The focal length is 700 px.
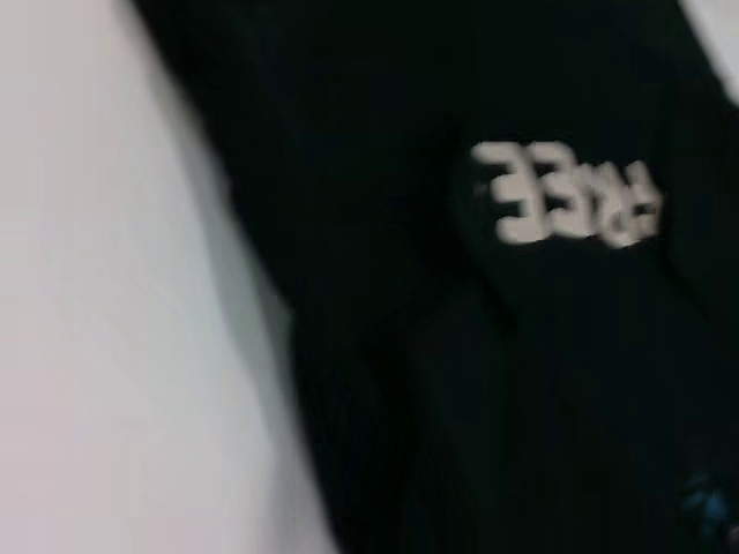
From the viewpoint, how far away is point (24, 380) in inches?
7.89

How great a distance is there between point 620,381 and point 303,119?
196mm

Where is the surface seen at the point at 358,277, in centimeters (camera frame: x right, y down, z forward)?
(-0.1, -0.1, 26.9)

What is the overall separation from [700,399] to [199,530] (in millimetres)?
280

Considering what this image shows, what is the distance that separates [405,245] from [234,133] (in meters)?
0.082

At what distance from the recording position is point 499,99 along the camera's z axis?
37.0 centimetres

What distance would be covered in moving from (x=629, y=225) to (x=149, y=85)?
10.64 inches

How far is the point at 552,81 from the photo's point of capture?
40.8cm

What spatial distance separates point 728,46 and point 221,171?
521 millimetres

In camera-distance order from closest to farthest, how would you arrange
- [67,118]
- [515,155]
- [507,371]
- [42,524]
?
[42,524] < [67,118] < [507,371] < [515,155]

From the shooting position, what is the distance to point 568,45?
0.435 metres

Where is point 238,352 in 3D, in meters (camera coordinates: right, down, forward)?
(-0.043, 0.025, 0.244)

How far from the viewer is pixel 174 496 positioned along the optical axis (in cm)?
21.5

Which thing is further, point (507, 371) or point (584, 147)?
point (584, 147)

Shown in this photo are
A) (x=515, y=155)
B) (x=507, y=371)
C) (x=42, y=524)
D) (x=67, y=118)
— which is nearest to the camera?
(x=42, y=524)

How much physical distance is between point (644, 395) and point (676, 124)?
0.220 meters

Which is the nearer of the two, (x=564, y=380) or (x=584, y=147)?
(x=564, y=380)

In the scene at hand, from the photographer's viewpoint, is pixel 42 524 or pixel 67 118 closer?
pixel 42 524

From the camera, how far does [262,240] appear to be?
10.24 inches

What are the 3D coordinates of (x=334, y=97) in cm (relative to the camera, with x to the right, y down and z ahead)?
(-1.1, -7.8, 29.8)

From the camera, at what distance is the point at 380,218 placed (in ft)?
0.946

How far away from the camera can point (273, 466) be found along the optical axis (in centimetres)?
23.8

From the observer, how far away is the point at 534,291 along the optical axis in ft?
1.077
